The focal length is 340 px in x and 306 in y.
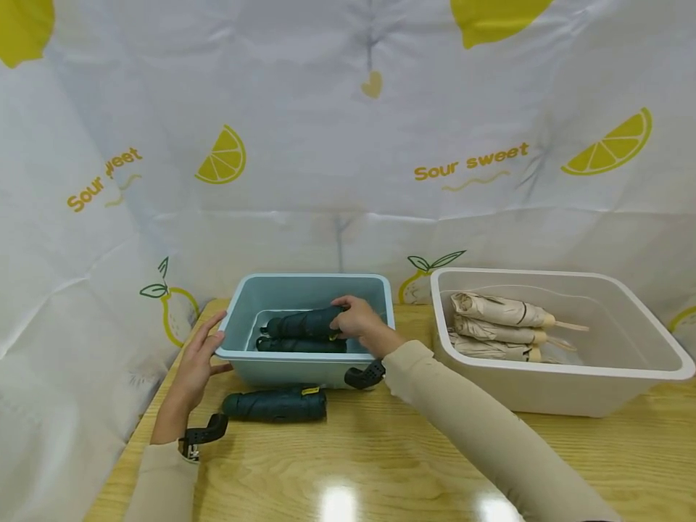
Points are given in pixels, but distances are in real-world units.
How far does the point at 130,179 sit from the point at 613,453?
89.7cm

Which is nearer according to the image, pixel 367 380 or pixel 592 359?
pixel 367 380

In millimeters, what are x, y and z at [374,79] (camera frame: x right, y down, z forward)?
(37, -277, 469)

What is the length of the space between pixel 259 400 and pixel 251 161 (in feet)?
1.44

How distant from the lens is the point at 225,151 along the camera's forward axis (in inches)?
21.54

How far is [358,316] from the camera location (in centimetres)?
52.1

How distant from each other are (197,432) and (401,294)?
48.1cm

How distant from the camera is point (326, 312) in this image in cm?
62.5

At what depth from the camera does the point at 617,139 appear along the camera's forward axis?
53.0 centimetres

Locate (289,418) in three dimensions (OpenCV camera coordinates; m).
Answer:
(-0.097, 0.286, 0.551)

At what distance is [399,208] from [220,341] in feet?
1.27

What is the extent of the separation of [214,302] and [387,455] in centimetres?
50.5

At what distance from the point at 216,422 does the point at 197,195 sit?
423mm

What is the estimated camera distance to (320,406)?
55.1cm

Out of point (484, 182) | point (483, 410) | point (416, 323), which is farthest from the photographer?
point (416, 323)

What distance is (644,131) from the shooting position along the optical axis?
51.5cm

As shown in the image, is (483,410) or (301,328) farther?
(301,328)

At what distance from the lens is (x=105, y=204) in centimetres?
52.1

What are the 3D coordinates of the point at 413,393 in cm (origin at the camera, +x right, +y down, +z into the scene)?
(8.0, 18.1, 41.8)

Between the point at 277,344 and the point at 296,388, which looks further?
the point at 277,344

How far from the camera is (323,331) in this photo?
61.6 cm

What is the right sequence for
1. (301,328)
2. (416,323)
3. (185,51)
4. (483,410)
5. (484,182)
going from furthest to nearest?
(416,323) > (301,328) > (484,182) > (185,51) > (483,410)

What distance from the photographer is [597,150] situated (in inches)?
21.31
